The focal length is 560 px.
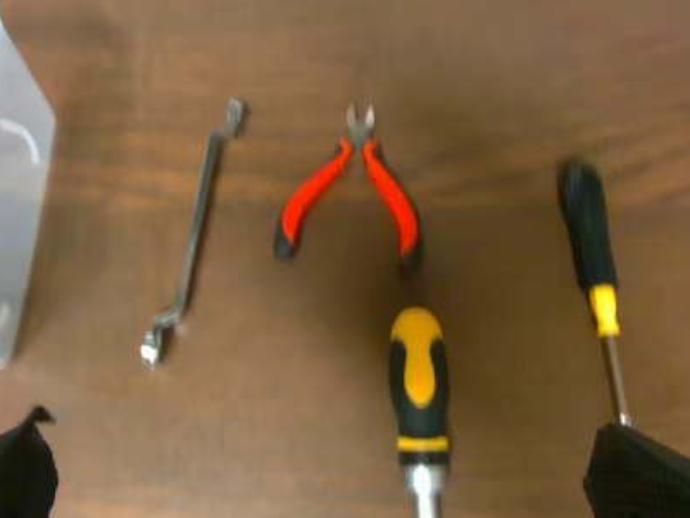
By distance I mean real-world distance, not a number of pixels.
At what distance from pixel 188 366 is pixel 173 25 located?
0.23 m

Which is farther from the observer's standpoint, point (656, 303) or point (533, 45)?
point (533, 45)

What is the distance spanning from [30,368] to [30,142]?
0.12 m

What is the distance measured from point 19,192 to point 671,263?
36.3cm

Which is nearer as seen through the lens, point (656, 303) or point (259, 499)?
point (259, 499)

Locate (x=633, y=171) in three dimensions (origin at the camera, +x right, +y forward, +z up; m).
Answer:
(0.174, 0.347, 0.053)

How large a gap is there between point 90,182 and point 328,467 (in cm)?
21.4

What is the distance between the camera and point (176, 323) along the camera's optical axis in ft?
0.98

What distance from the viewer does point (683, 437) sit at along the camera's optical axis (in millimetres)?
292

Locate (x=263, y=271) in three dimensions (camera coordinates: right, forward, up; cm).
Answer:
(-4.6, 31.3, -0.7)

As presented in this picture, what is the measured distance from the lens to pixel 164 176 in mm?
332

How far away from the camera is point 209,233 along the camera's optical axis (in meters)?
0.32

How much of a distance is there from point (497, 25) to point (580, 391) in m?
0.24

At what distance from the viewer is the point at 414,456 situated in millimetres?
260

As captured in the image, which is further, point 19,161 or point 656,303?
point 656,303

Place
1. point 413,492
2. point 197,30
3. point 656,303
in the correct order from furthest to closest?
point 197,30 > point 656,303 > point 413,492

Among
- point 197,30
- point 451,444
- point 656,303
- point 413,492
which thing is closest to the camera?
point 413,492

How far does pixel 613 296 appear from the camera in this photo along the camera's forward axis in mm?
304

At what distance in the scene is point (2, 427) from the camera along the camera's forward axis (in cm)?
27.7

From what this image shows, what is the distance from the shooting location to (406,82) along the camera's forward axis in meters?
0.36

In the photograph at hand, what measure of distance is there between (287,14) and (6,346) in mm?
271

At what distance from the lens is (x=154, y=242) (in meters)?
0.32

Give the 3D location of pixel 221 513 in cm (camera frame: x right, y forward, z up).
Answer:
(-6.0, 26.8, -12.4)
